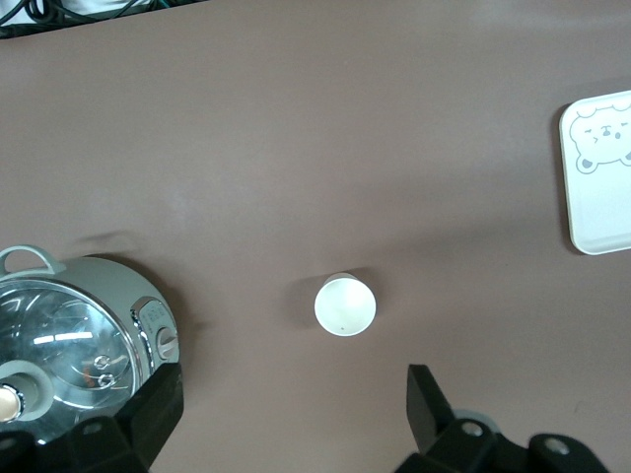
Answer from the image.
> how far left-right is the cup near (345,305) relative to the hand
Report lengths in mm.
Right by 44 mm
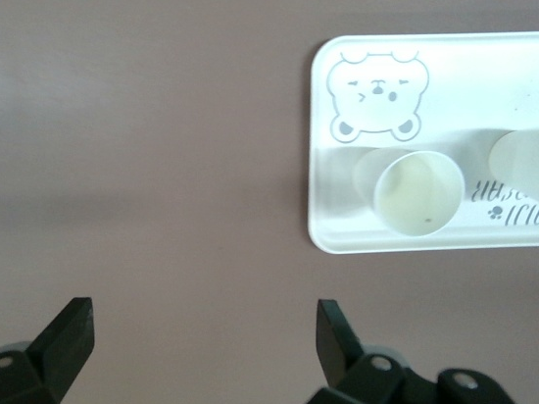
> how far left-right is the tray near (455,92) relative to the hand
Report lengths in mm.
Right by 240 mm
